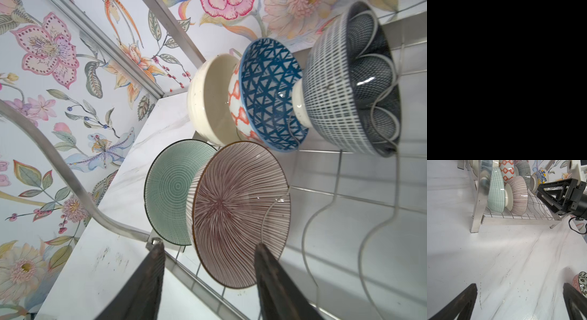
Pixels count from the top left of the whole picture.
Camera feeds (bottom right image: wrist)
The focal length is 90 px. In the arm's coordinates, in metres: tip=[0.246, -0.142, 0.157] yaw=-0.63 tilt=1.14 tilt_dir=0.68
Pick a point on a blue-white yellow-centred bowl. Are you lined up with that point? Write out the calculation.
Blue-white yellow-centred bowl: at (537, 179)
Where the gripper would land if lowered straight down: (486, 297)
Gap right in the image ≈ 0.117 m
Gap up in the image ≈ 0.421 m
Image right, in the arm's axes = (cos(yaw), sin(yaw)) = (cos(-0.63), sin(-0.63)) = (0.808, -0.589)
Image up, in the arm's axes = (-sin(yaw), cos(yaw)) = (0.589, 0.808)
Move = gap right × image right + gap up × image up = 0.117 × (0.808, -0.589) + 0.421 × (0.589, 0.808) = (0.343, 0.271) m
Target = tip + move = (0.246, -0.142) + (0.343, 0.271) = (0.589, 0.129) m
Distance to move = √(0.343² + 0.271²) = 0.437 m
Lined up (within 0.02 m)? 0.437 ≥ 0.02, so no
